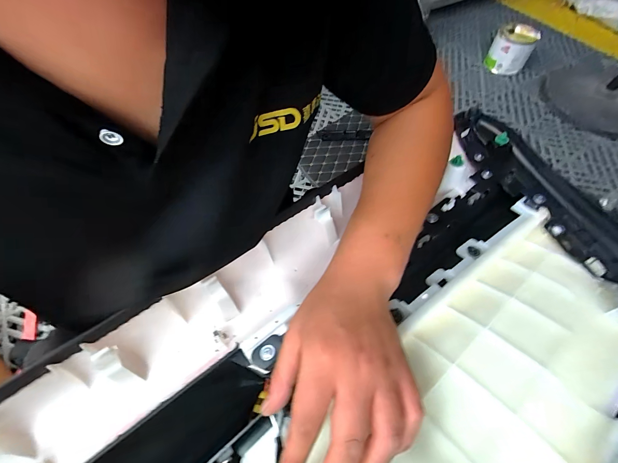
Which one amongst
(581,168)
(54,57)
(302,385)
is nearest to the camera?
(54,57)

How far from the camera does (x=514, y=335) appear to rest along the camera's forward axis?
0.891 ft

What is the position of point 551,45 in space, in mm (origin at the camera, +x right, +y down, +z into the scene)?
(1401, -1075, 1701)

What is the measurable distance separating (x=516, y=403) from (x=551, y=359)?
0.06 metres

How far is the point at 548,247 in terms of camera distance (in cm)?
34.9

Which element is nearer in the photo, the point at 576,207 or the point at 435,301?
the point at 435,301

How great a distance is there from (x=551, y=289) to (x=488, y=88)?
1.41 meters

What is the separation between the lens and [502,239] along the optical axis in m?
0.35

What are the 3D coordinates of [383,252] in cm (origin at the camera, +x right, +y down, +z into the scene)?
(6.7, 1.9, 26.2)

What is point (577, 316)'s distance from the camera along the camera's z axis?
0.911ft

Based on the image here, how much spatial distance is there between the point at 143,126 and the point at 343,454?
0.24 meters

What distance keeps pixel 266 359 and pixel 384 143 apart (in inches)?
9.83

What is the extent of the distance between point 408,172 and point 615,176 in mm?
1249

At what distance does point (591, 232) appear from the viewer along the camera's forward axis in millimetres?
340

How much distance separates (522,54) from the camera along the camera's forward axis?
1380mm

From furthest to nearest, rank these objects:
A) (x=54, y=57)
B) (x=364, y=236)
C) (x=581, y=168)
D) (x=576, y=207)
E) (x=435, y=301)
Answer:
(x=581, y=168) → (x=576, y=207) → (x=435, y=301) → (x=364, y=236) → (x=54, y=57)

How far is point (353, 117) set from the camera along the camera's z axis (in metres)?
0.63

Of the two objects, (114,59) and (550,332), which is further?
(550,332)

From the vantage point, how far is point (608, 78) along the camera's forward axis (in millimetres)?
1343

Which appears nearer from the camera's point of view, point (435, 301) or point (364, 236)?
point (364, 236)

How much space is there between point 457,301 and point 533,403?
0.332 feet

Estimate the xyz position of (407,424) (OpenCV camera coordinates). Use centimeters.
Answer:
(6.7, 13.2, 20.2)

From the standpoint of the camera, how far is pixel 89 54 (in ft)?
0.49
